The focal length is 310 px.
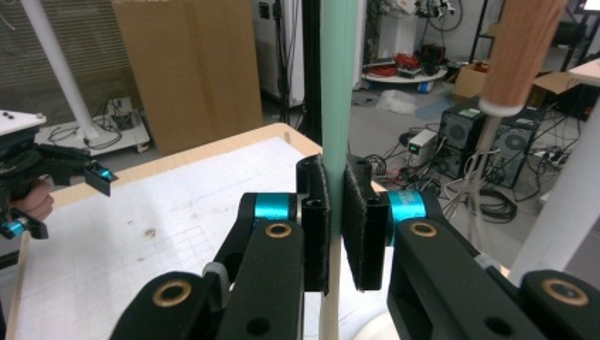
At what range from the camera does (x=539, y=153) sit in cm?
179.7

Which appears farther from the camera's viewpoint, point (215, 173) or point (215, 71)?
point (215, 71)

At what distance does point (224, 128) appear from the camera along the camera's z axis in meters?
2.10

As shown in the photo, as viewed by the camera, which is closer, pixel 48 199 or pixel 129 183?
pixel 48 199

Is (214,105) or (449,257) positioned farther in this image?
(214,105)

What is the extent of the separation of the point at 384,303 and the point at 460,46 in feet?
10.70

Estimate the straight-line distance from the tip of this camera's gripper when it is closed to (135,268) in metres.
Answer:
0.43

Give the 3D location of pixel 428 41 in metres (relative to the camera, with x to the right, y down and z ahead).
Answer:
(1.320, -1.319, 3.172)

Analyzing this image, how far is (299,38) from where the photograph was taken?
5.978 ft

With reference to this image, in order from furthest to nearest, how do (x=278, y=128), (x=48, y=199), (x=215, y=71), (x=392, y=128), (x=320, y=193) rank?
(x=392, y=128)
(x=215, y=71)
(x=278, y=128)
(x=48, y=199)
(x=320, y=193)

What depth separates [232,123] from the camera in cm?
211.9

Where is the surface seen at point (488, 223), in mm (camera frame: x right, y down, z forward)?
(842, 242, 1368)

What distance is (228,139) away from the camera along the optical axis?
0.79 m

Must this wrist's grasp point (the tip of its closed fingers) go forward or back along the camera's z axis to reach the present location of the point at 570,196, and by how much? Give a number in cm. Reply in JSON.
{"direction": "forward", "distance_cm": 2.2}

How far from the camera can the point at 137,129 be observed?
208.6 centimetres

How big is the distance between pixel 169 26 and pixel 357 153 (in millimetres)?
1309

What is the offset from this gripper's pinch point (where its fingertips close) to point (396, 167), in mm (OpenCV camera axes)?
(556, -13, 1694)

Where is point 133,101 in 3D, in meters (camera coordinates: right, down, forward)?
(-1.272, -0.516, 2.331)

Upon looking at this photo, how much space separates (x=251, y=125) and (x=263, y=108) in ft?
1.22

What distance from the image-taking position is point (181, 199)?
22.53 inches

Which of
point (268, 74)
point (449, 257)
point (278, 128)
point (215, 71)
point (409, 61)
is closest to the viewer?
point (449, 257)

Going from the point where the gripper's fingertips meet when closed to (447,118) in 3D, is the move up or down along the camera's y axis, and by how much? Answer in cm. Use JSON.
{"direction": "up", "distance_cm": 26.4}

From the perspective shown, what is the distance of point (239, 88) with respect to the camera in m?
2.03

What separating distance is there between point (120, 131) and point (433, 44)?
2.91m

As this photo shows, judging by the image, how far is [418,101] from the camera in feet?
8.60

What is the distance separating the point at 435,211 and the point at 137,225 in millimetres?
538

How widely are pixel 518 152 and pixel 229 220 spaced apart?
1.51 m
